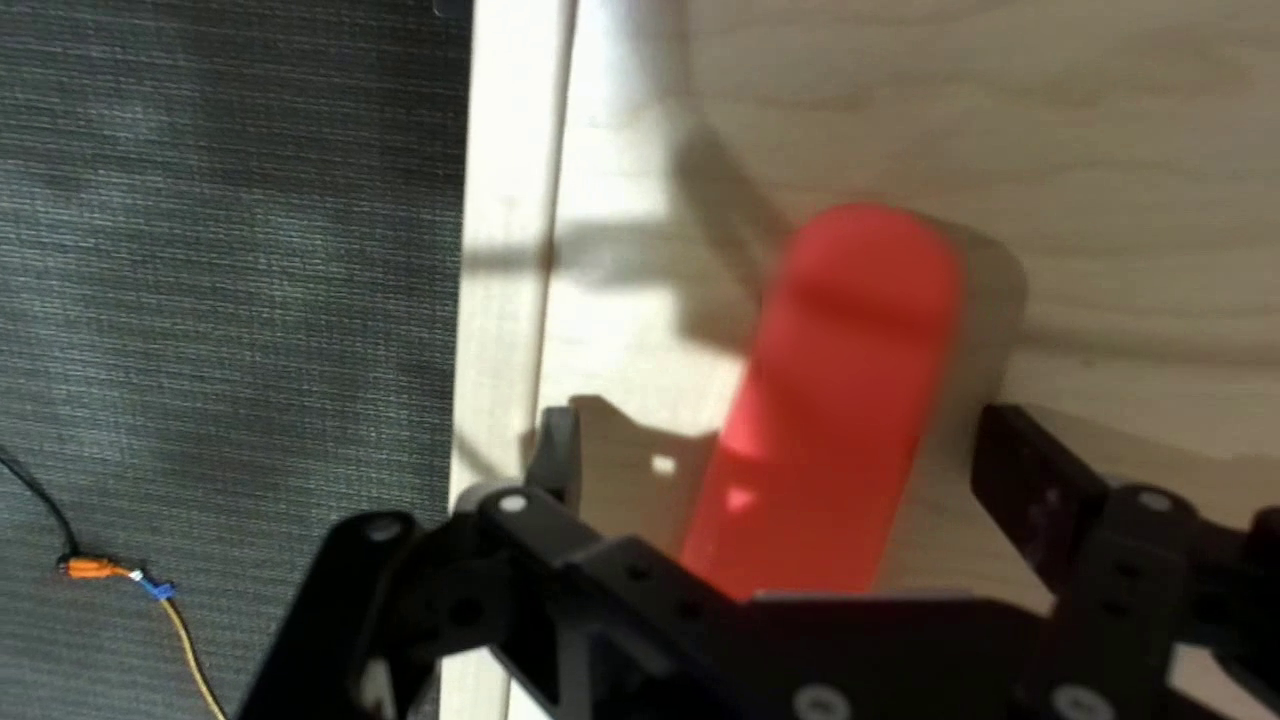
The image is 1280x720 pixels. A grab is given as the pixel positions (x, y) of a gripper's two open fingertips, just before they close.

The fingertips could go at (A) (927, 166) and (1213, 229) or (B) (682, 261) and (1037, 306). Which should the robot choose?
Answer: B

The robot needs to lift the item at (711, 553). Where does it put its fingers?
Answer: [[686, 357], [960, 431]]

